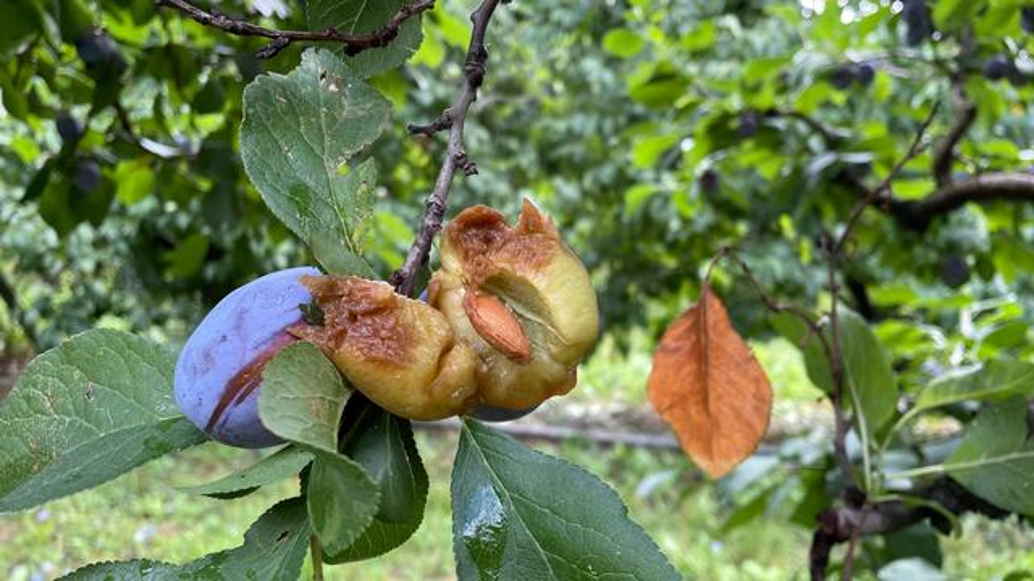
A grasp on the wilted orange leaf located at (710, 388) requires a jaw opening of about 40 mm.
In camera coordinates, the wilted orange leaf located at (710, 388) has a depth of 519 mm.
The distance separating the wilted orange leaf located at (710, 388) and the purple plum located at (238, 357) is roughly 246 mm.
